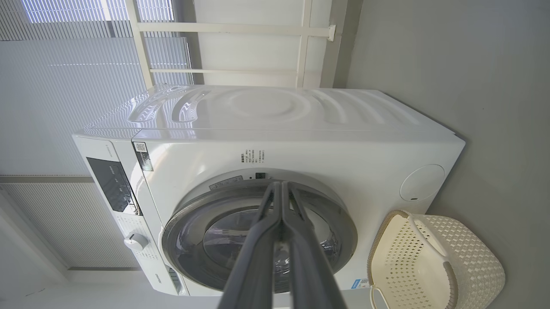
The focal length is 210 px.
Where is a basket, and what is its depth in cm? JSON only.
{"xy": [436, 269], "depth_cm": 52.2}
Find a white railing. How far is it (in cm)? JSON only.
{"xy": [302, 30], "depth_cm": 97.9}
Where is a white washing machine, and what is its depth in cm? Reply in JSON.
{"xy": [187, 150], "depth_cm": 38.9}
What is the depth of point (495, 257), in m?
0.354
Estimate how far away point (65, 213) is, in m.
1.598
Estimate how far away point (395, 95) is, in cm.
66.3
